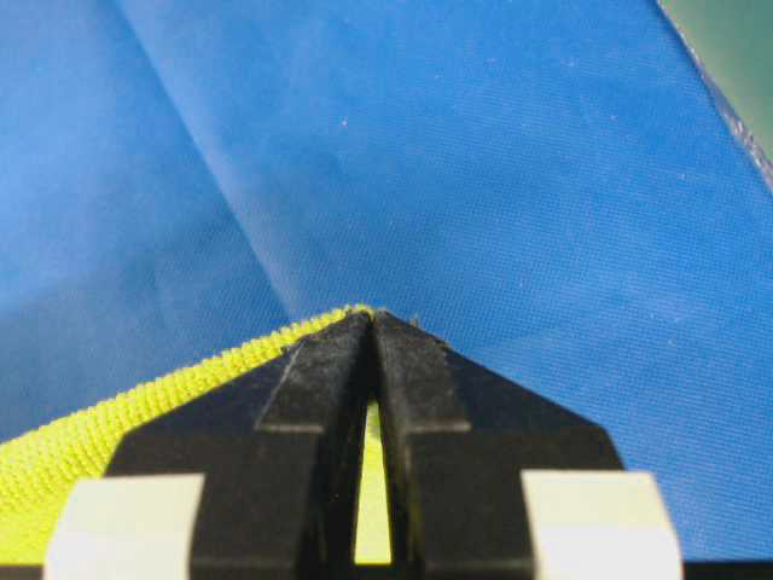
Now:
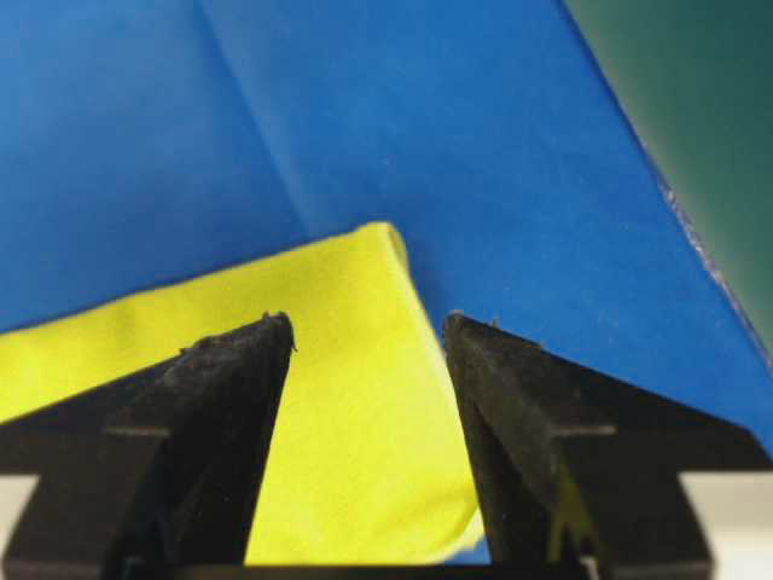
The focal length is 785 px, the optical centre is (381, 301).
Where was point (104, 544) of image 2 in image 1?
on the gripper
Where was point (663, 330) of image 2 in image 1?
[741, 319]
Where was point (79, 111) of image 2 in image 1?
out of view
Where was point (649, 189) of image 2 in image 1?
[708, 121]
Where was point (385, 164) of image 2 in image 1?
[348, 129]
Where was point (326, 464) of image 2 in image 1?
hidden
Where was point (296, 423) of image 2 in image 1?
hidden
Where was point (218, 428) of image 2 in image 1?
on the gripper
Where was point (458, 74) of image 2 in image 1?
out of view
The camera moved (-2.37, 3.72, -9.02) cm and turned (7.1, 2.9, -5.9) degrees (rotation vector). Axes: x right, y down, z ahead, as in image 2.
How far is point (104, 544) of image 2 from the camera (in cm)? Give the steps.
Match in image 1: it moves with the camera, so can't triangulate
Estimated depth ≈ 7.7 cm
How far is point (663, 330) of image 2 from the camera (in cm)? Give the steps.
Match in image 1: (741, 319)
Lens distortion: small
Without the rotation = (741, 319) rotated by (-7.1, -2.9, 5.9) degrees = (690, 450)
Parallax in y = 450 − 330 = 120 px
Pixels from centre = 450 − 301 = 149 px
Depth = (focal length × move down − pixels from centre × move ahead) / parallax = (785 × 3.72 − 149 × (-9.02)) / 120 = (2920.2 − (-1343.98)) / 120 = 4264.18 / 120 = 35.5 cm
